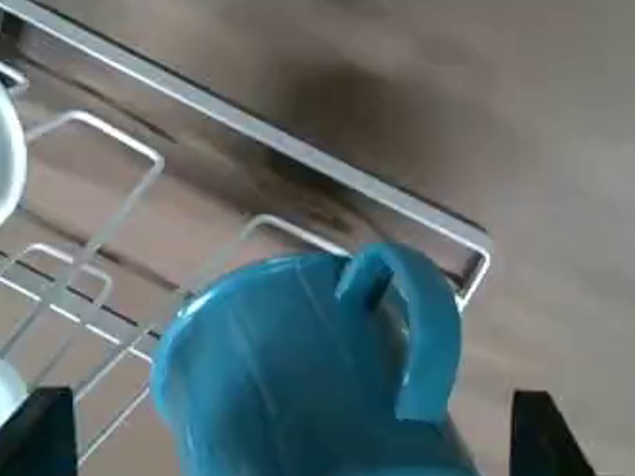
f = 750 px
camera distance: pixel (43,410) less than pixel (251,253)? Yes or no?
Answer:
Yes
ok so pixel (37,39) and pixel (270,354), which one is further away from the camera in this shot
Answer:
Pixel (37,39)
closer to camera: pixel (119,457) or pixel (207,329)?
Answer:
Pixel (207,329)
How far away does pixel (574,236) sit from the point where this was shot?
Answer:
~28.2 cm
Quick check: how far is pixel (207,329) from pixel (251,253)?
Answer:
~13.7 cm
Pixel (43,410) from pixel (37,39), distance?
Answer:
~21.9 cm
